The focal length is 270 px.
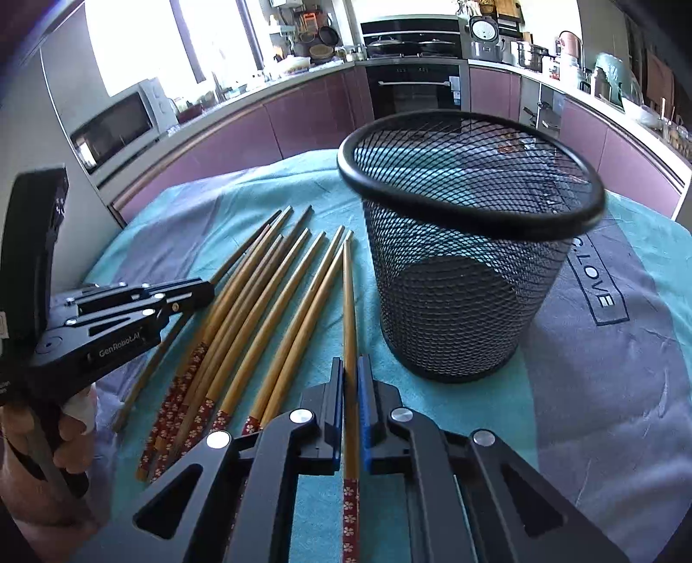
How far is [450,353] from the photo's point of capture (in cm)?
9.7

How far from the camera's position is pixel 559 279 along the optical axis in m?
0.137

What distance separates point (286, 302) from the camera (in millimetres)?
164

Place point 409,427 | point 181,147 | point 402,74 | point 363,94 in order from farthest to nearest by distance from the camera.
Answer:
point 363,94
point 402,74
point 181,147
point 409,427

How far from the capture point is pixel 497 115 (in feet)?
4.977

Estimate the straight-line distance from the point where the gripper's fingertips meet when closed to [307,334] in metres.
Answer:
0.034

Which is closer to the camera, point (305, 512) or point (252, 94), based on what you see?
point (305, 512)

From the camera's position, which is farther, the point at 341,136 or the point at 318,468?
the point at 341,136

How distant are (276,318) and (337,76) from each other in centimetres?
199.2

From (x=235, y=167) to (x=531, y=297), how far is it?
94.0 cm

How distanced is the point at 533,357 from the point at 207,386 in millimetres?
185

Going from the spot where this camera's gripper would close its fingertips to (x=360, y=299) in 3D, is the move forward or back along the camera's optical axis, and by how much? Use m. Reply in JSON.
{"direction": "forward", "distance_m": 0.028}

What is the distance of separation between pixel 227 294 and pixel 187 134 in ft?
2.282

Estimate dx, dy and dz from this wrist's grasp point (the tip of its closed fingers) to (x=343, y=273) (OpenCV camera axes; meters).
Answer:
(-0.004, -0.054, 0.043)

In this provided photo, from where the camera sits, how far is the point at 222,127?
2.162 ft

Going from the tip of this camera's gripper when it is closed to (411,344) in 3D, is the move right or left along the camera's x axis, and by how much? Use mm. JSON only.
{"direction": "right", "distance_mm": 26}

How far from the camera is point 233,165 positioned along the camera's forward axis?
2.471 feet

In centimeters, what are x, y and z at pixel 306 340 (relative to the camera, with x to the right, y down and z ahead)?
(-2.3, 2.3, 14.5)

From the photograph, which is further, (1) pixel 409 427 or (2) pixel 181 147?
(2) pixel 181 147

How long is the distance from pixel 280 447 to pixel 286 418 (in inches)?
0.49

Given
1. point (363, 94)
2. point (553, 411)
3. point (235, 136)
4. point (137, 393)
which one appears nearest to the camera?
point (553, 411)

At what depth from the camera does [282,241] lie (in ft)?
0.659

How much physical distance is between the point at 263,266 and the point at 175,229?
169mm

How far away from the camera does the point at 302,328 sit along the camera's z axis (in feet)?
0.484

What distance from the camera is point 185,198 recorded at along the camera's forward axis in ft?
1.084

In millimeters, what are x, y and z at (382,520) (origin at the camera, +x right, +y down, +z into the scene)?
(15, 94, 84)

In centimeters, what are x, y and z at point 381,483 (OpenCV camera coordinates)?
(1.4, 8.0, 9.5)
